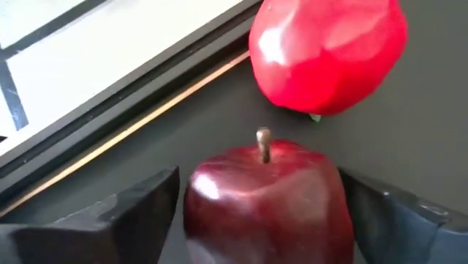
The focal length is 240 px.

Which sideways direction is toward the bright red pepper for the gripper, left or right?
right
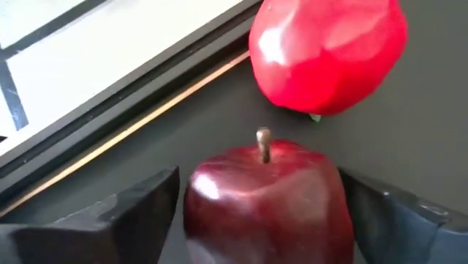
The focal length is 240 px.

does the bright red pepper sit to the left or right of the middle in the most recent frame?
right
